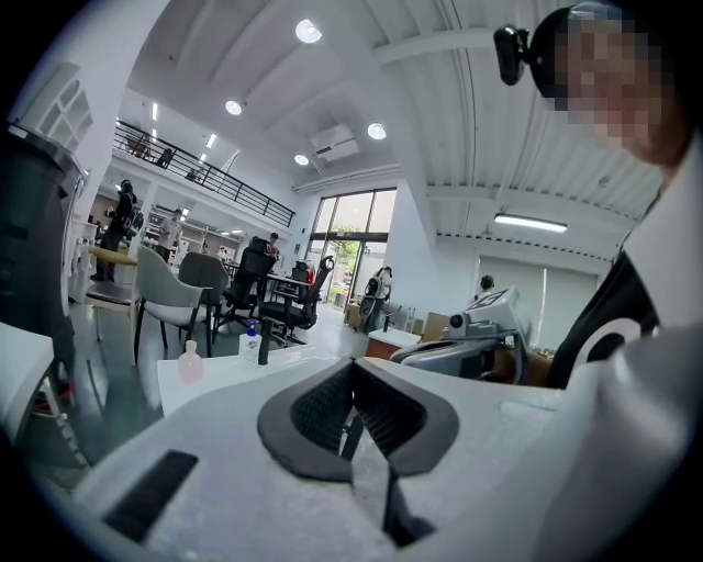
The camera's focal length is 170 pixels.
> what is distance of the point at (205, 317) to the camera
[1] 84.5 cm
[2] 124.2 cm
[1]
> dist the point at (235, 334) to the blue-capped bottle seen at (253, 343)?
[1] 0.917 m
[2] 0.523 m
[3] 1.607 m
[3]
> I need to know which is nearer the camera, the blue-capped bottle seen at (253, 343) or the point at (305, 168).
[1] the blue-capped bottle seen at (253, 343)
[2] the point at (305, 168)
[1]
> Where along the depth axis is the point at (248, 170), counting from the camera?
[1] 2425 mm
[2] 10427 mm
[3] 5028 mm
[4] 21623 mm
[3]
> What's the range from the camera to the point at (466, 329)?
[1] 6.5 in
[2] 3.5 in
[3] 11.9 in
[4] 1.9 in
[1]
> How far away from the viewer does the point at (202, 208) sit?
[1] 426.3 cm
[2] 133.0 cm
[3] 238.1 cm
[1]
